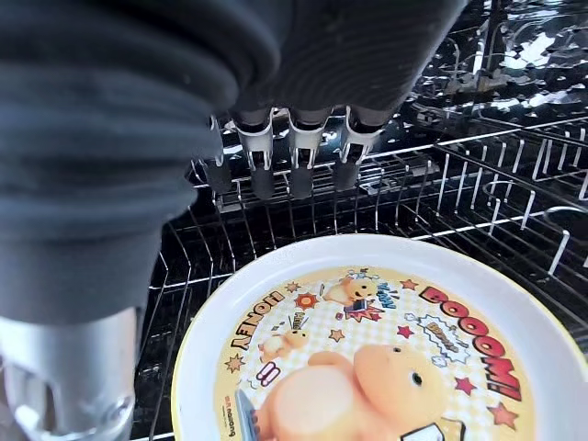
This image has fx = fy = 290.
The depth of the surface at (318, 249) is 0.220 m.
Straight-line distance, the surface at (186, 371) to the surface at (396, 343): 0.131 m.
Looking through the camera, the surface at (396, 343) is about 0.186 m away.
